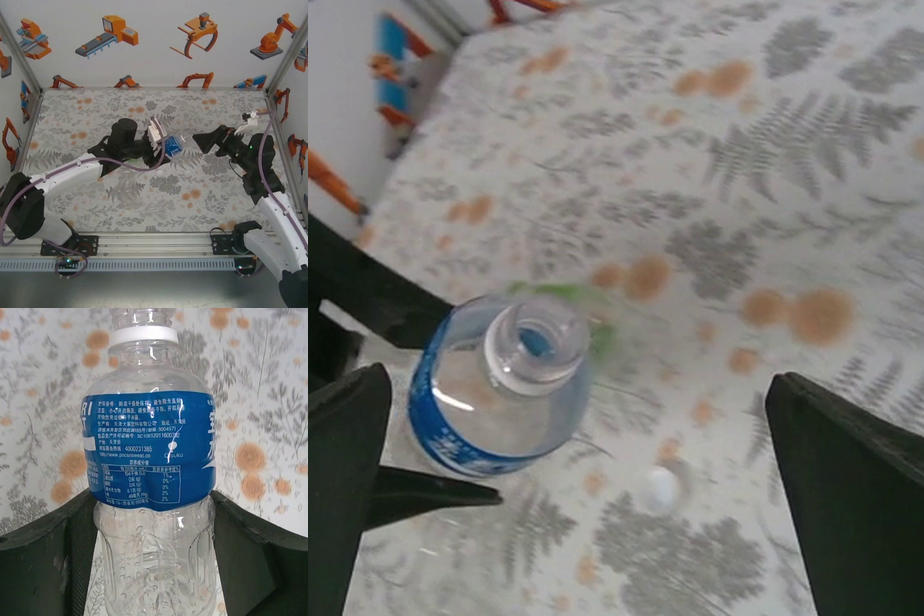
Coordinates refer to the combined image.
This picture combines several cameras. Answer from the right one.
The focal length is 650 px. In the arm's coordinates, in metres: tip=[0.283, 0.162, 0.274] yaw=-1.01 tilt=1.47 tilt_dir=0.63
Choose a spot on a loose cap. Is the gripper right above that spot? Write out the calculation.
Loose cap: at (662, 486)
Spot straight below the gripper: (878, 570)
Gap right in the image: about -0.121 m
Gap up in the image: about 0.065 m
Image right, in the arm's axes = (cos(yaw), sin(yaw)) = (cos(-1.01), sin(-1.01)) = (0.532, -0.847)
Image up, in the arm's axes = (-sin(yaw), cos(yaw)) = (0.847, 0.532)
Move = gap right * image right + gap up * image up = -0.121 * (0.532, -0.847) + 0.065 * (0.847, 0.532) = (-0.009, 0.137) m
New position = tip + move = (0.283, 0.162) + (-0.009, 0.137) = (0.274, 0.299) m
Distance to move = sqrt((-0.009)^2 + 0.137^2) = 0.137 m
Lined up (within 0.02 m)? 0.137 >= 0.02, so no
